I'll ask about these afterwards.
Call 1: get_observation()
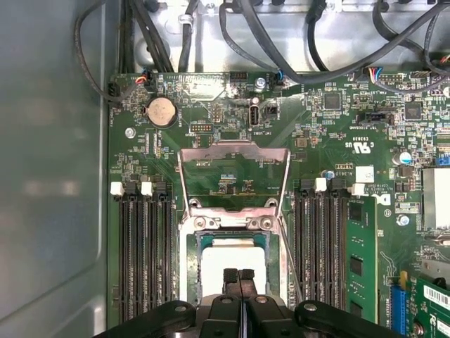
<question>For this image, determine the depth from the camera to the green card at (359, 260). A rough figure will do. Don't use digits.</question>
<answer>seven inches</answer>
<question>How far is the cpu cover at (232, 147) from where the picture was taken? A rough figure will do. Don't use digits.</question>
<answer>eight inches</answer>
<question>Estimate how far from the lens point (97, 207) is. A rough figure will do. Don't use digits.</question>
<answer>eight inches</answer>
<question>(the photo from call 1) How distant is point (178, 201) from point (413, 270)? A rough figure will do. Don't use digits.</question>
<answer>seven inches</answer>
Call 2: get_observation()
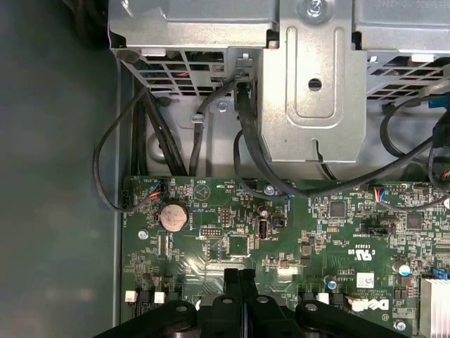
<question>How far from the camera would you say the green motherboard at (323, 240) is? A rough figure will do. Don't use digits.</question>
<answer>eight inches</answer>
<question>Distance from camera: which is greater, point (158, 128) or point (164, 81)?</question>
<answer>point (158, 128)</answer>
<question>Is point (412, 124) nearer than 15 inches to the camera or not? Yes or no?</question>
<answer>yes</answer>
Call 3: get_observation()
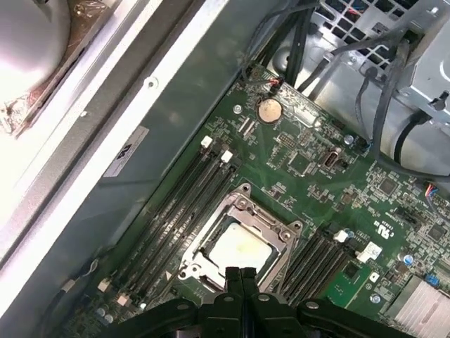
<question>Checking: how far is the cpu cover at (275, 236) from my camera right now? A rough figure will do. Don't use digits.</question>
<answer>nine inches</answer>
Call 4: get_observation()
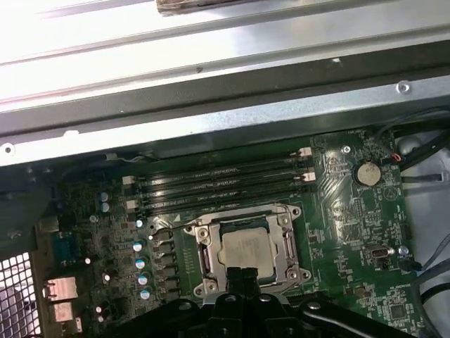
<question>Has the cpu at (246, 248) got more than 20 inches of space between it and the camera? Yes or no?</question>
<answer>no</answer>
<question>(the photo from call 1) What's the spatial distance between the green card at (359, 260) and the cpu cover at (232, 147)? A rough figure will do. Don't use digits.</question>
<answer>four inches</answer>
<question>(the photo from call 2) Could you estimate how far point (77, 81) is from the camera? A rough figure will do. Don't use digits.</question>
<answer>six inches</answer>
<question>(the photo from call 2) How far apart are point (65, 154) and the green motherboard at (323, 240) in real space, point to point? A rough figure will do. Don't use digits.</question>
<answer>seven inches</answer>
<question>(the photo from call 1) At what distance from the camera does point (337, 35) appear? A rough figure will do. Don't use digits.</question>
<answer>eight inches</answer>
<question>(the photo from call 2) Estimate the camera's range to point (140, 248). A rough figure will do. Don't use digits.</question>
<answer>eight inches</answer>
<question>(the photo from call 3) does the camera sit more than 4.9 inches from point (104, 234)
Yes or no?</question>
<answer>yes</answer>
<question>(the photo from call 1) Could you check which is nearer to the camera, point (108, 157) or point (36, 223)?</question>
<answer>point (36, 223)</answer>
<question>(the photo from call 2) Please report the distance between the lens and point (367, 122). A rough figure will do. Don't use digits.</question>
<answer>nine inches</answer>
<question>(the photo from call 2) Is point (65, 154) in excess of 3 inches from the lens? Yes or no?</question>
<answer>yes</answer>
